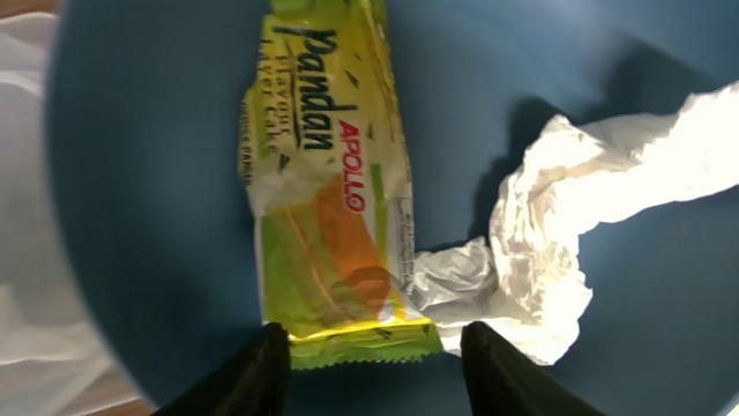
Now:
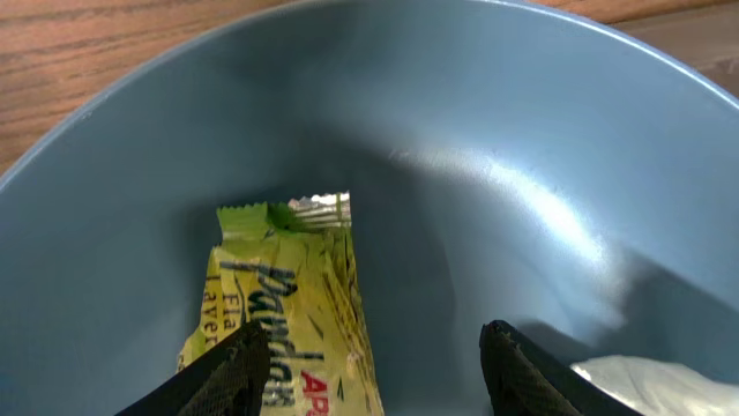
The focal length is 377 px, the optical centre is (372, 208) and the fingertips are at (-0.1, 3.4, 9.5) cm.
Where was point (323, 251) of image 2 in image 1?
[360, 9]
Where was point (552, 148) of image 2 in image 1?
out of view
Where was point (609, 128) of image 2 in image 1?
out of view
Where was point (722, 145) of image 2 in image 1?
out of view
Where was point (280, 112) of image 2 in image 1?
out of view
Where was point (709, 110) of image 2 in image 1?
out of view
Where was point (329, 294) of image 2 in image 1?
[364, 47]
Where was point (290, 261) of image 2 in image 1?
[331, 23]
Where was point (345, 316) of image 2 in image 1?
[376, 67]
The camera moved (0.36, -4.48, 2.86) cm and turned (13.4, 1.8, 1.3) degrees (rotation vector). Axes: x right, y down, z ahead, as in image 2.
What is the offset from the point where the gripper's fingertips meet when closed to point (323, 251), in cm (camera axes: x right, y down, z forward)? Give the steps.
Same point in image 1: (360, 9)
Lens distortion: small
Corrected for the turn = (360, 9) rotated by (-13.4, -1.8, -1.3) degrees = (346, 111)
Disparity in y = 111 − 251 = -140 px
Pixels from centre = 111 − 208 = -97 px
Depth = (focal length × move down − pixels from centre × move ahead) / disparity = (377 × (-4.48) − (-97) × 2.86) / (-140) = (-1688.96 − (-277.42)) / (-140) = -1411.54 / (-140) = 10.1 cm
Right of the camera = (x − centre x) × depth / focal length = (323 − 372) × 10.1 / 377 = -1.3 cm
Down from the camera = (y − centre y) × depth / focal length = (251 − 208) × 10.1 / 377 = 1.2 cm
Offset = (right, down, depth) − fingertips = (-1.3, 1.2, 10.1) − (-0.1, 3.4, 9.5) = (-1.2, -2.2, 0.6) cm
Would closing now pinch that exact spot? maybe
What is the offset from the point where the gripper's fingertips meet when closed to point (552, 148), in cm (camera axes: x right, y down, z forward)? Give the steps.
Same point in image 1: out of view, so can't triangulate
Estimated depth ≈ 10.5 cm
Right of the camera = (x − centre x) × depth / focal length = (552 − 372) × 10.5 / 377 = 5.0 cm
Down from the camera = (y − centre y) × depth / focal length = (148 − 208) × 10.5 / 377 = -1.7 cm
Offset = (right, down, depth) − fingertips = (5.0, -1.7, 10.5) − (-0.1, 3.4, 9.5) = (5.1, -5.1, 1.0) cm
Would closing now pinch that exact spot? no
